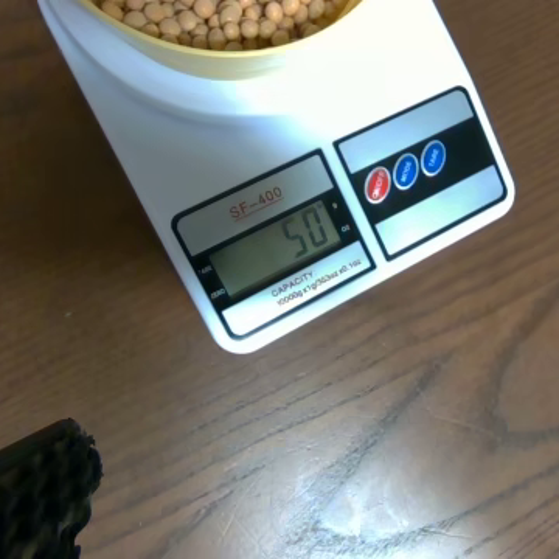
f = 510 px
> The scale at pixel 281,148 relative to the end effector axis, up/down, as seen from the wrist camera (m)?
Up 0.030m.
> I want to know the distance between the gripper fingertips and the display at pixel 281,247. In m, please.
Approx. 0.121m.
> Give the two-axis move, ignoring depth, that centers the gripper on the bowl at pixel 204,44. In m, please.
Left 0.044m / up 0.069m.
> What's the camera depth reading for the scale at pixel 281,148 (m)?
Approx. 0.203m.
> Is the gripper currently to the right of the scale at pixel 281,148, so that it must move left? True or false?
True.
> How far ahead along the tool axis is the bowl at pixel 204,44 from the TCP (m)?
Approx. 0.112m.
